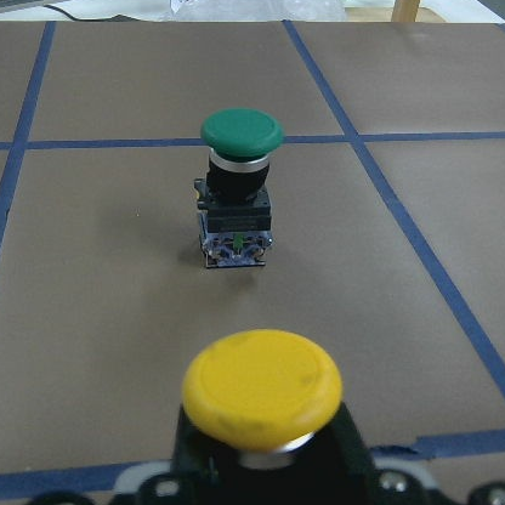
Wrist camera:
1. If you set aside whichever of the green-capped button seen at (240, 132) and the yellow cap seen at (262, 387) is farther from the camera, is the yellow cap seen at (262, 387) what remains?
yes
2. Sorting items by how far they are from the camera, closest first, does the green-capped button seen at (240, 132) come after the yellow cap seen at (262, 387)?
yes
3. If you convert top-origin pixel y to y-up coordinates using y' = height - y, which has the smaller y', the yellow cap seen at (262, 387) or the green-capped button seen at (240, 132)?
the yellow cap
